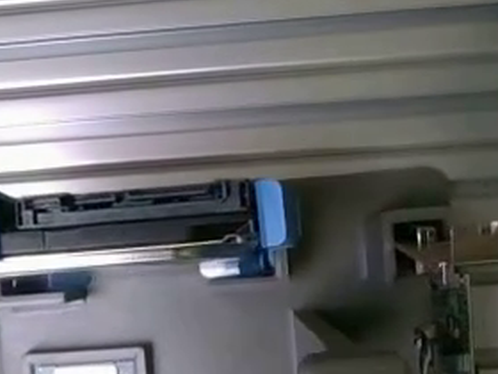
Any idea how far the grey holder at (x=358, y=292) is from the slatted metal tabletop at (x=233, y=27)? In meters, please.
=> 0.134 m
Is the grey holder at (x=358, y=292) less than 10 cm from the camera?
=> no
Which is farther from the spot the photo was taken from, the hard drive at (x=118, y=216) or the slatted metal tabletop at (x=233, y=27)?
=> the slatted metal tabletop
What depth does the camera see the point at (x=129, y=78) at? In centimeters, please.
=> 33.4 cm
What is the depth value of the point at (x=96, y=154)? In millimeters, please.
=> 330 mm
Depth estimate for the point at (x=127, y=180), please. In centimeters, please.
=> 33.0 cm
